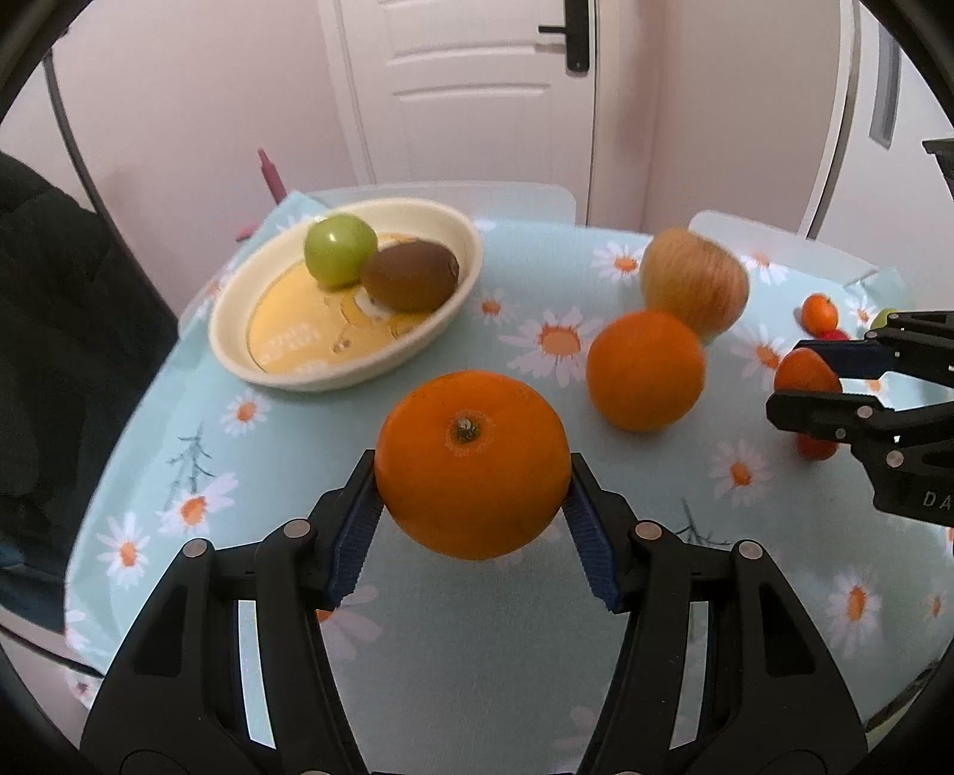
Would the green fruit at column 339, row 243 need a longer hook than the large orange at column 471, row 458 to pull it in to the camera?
yes

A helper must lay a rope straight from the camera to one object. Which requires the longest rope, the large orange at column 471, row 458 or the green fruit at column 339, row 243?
the green fruit

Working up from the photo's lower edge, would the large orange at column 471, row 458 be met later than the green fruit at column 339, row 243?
no

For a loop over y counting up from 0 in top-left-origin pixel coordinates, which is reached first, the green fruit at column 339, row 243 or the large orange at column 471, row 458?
the green fruit

